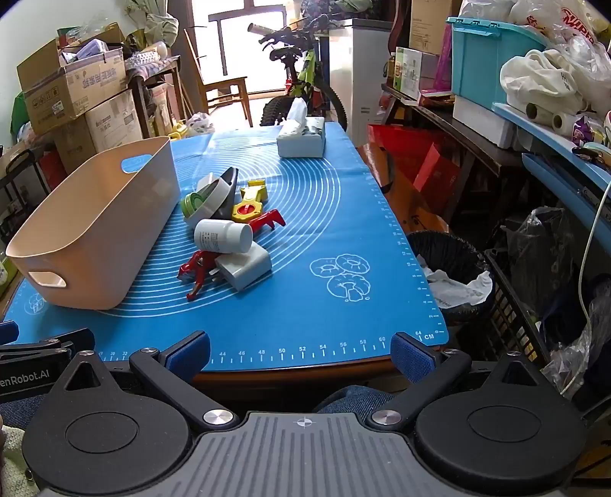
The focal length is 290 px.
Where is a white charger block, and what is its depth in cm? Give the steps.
Pixel: (240, 270)
Edge pixels: (224, 276), (264, 249)
Span in the image = √((264 - 224)² + (276 - 249)²) = 48 px
Physical span ≈ 5.5 cm
Distance = focal length × physical span / span in the image = 290 × 5.5 / 48 = 33.2 cm
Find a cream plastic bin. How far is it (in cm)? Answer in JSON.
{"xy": [81, 249], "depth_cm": 23.0}
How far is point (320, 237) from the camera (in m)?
0.38
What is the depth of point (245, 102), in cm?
190.6
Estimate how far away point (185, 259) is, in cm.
36.5
